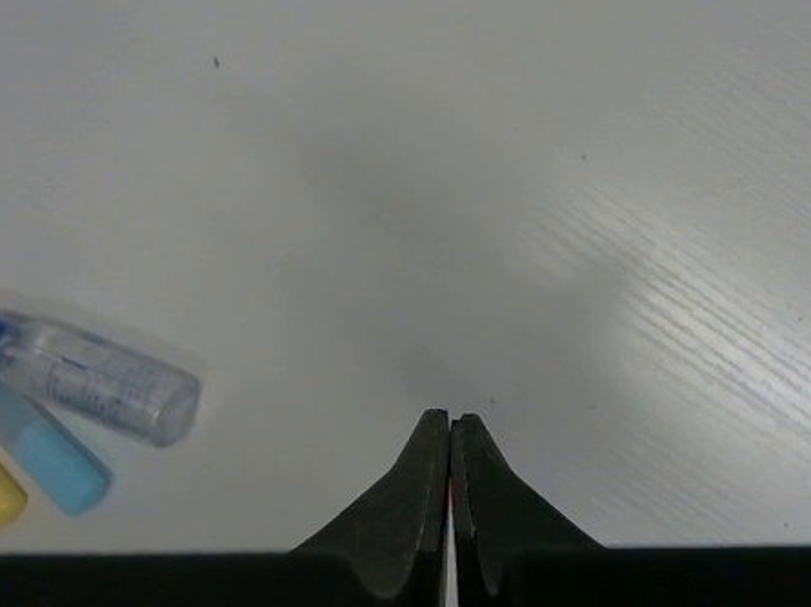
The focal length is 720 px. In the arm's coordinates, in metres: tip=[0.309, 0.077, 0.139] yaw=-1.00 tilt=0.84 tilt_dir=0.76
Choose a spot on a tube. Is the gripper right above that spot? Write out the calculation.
Tube: pixel (71, 377)
Spot straight below the gripper: (525, 363)
Gap right in the image: about -0.197 m
Gap up in the image: about -0.007 m
Image right, in the arm's axes = (cos(yaw), sin(yaw)) = (cos(-1.00), sin(-1.00)) = (0.540, -0.841)
Image up, in the arm's axes = (-sin(yaw), cos(yaw)) = (0.841, 0.540)
Move = gap right * image right + gap up * image up = -0.197 * (0.540, -0.841) + (-0.007) * (0.841, 0.540) = (-0.112, 0.162) m
Goal = tip + move = (0.309, 0.077) + (-0.112, 0.162) = (0.197, 0.239) m
Distance to move = sqrt((-0.112)^2 + 0.162^2) = 0.197 m
Lined up (within 0.02 m)? 0.197 >= 0.02, so no
